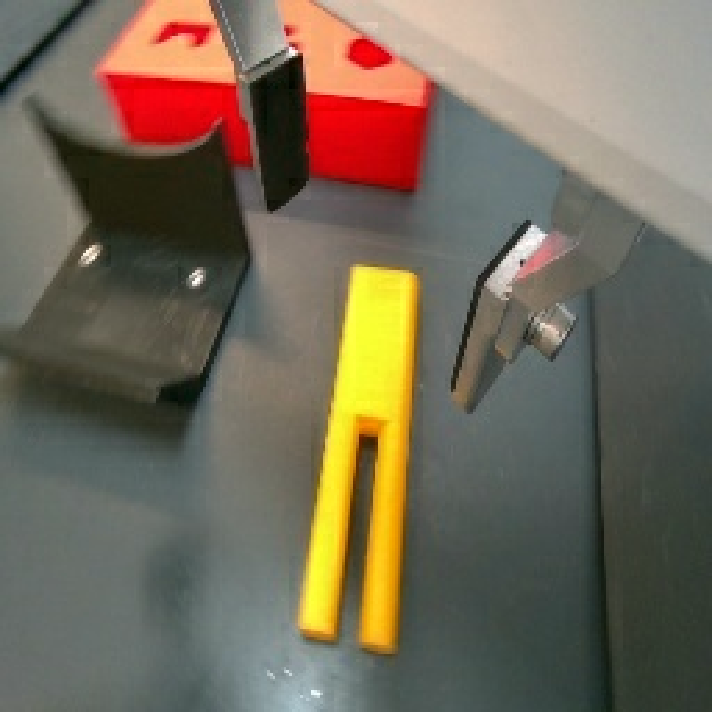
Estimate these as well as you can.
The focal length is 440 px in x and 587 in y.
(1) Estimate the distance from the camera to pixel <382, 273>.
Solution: About 25.1 centimetres
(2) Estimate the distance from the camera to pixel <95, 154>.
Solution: About 25.3 centimetres
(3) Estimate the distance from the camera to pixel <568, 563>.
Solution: About 19.1 centimetres
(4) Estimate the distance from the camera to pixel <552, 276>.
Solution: About 9.6 centimetres
